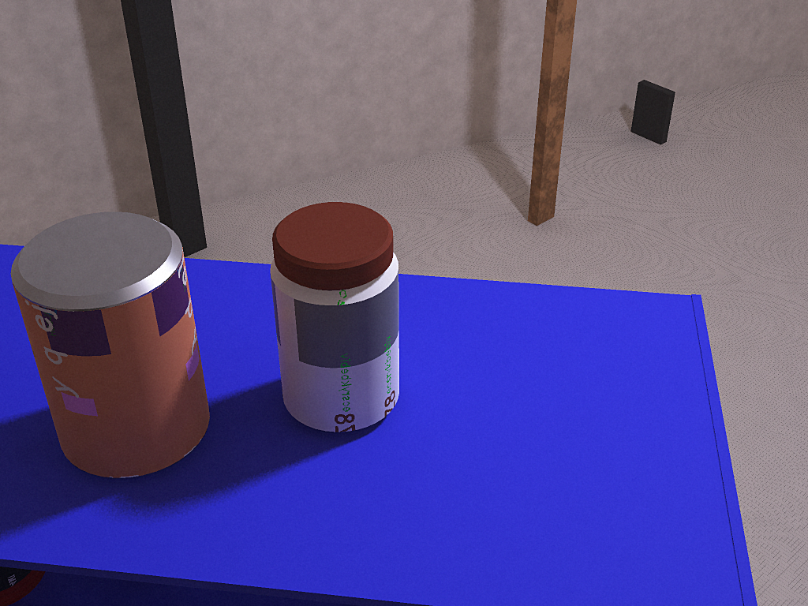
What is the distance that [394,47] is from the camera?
3.324m

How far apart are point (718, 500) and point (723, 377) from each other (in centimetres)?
229.3

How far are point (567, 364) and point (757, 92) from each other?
3.843 metres

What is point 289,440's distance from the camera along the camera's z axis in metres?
0.500

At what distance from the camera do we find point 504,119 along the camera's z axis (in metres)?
3.690

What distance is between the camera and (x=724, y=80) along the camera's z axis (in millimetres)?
4059

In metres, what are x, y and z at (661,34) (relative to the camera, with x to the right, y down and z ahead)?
(0.981, -1.023, 3.783)

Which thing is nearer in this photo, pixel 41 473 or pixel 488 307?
pixel 41 473

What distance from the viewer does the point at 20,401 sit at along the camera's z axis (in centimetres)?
52.3

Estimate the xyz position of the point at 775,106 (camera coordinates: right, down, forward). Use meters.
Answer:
(1.471, -0.780, 3.938)

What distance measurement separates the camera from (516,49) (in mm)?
3538

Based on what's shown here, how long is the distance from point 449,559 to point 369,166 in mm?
3170

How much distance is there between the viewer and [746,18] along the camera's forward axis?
3.922m

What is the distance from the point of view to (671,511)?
0.462 meters

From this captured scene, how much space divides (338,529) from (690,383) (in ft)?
0.686

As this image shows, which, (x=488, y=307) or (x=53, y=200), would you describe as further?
(x=53, y=200)

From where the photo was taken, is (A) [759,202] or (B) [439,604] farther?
(A) [759,202]

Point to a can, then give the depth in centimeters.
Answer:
(114, 342), 42.5 centimeters
